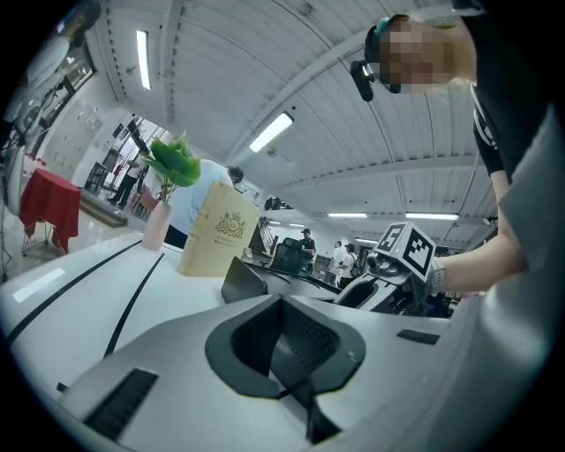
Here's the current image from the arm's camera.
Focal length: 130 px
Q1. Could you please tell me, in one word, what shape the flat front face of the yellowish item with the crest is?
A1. Rectangular

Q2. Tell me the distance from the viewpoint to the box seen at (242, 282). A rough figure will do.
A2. 0.2 metres

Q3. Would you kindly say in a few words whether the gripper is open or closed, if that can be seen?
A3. I can't tell for sure.

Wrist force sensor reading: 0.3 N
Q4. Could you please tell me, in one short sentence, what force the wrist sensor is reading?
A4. The wrist force sensor is reading 0.3 N.

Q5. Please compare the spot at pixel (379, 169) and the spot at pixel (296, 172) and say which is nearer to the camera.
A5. the spot at pixel (379, 169)

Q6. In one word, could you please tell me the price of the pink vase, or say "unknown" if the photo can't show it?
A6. Unknown

